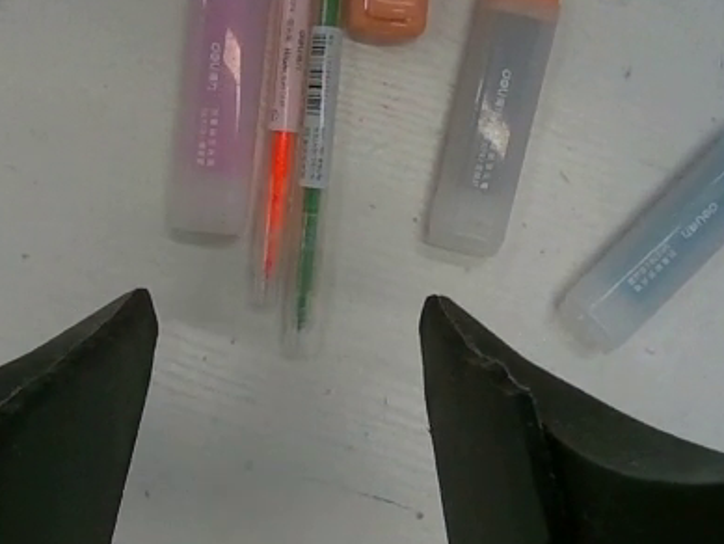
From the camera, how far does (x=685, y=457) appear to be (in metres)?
0.074

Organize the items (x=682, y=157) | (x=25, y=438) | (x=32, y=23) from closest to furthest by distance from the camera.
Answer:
(x=25, y=438)
(x=32, y=23)
(x=682, y=157)

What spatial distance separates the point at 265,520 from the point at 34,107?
0.152 m

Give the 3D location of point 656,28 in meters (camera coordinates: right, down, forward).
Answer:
(0.093, -0.077, 0.231)

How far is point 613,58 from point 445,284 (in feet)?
0.290

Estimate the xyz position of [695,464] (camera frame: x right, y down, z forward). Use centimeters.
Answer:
(3.1, 1.8, 7.0)

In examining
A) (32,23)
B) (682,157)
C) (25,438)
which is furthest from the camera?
(682,157)

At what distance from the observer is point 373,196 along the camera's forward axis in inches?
9.07

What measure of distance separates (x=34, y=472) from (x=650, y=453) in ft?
0.226

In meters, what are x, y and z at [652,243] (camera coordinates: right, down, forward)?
(0.089, -0.009, 0.230)

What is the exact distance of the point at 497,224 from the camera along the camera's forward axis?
0.225 meters

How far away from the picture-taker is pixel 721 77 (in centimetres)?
23.5

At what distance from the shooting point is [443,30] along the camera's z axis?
0.737 feet

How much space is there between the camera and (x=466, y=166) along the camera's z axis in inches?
8.64

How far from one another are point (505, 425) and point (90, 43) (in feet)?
0.604

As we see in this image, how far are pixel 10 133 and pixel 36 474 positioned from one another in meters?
0.162

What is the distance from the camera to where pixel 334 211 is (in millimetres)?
230

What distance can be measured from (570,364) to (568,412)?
0.161m

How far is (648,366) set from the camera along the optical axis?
248mm

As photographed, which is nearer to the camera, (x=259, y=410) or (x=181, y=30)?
(x=181, y=30)

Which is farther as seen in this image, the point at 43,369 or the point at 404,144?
the point at 404,144

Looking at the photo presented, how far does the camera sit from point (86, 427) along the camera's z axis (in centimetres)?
10.5

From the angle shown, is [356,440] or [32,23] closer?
[32,23]
